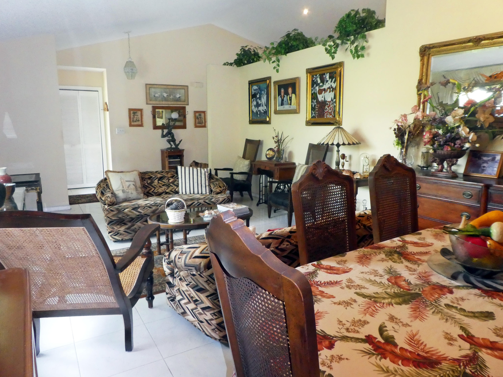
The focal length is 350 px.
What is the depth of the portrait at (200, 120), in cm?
808.0
